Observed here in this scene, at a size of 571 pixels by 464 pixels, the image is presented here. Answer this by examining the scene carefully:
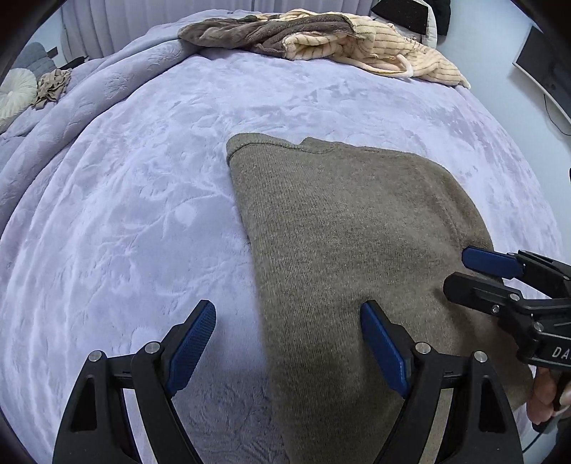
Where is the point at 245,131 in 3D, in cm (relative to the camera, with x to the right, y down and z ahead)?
(-4.4, -11.8, 20.7)

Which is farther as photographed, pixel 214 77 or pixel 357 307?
pixel 214 77

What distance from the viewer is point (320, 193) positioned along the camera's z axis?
0.14 metres

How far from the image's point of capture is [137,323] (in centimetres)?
12.7

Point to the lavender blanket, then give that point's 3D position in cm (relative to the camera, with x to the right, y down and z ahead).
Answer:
[142, 199], at (-13.2, -4.0, 16.7)

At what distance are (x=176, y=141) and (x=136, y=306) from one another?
165mm

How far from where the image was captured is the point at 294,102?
0.762 feet

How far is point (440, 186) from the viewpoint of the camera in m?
0.16

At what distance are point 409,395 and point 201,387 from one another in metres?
0.12

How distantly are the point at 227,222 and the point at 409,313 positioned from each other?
0.471 ft

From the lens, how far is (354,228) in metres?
0.13

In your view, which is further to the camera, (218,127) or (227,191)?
(218,127)

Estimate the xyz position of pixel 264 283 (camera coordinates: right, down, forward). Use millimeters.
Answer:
(-12, 21, 113)

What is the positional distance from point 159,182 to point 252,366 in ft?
0.57

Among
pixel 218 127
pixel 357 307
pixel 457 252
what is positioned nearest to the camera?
pixel 357 307

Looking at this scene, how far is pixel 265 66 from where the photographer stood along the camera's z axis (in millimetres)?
284

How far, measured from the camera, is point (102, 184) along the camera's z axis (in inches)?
6.72

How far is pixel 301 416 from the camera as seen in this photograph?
0.09 metres
